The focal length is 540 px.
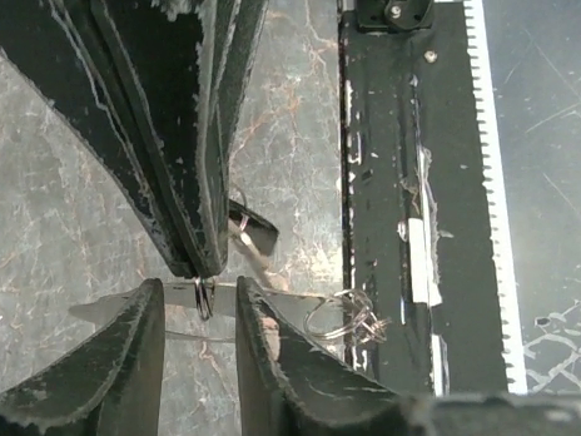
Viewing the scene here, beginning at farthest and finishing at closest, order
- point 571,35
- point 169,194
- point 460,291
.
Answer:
point 571,35 > point 460,291 > point 169,194

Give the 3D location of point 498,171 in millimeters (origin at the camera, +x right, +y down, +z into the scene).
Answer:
(171, -39, 487)

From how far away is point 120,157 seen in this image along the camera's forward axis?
0.323ft

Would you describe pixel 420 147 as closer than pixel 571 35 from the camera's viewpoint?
Yes

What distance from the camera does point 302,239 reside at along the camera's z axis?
46.0 cm

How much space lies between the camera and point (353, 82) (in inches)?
20.11

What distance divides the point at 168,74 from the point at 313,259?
0.377 metres

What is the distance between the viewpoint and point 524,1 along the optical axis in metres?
0.545

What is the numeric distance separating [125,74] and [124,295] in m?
0.363

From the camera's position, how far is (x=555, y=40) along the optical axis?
1.745 feet

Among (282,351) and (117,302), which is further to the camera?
(117,302)

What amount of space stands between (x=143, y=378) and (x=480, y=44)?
50.9cm

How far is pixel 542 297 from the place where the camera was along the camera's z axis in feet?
1.490

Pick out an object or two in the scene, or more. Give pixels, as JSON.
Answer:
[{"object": "keyring", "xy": [348, 318]}]

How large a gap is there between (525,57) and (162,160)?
0.502 meters

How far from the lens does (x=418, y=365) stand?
0.432 meters

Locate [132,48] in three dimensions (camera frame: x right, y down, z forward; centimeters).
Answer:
(-2.4, -2.6, 8.1)

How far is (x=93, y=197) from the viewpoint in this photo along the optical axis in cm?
46.1
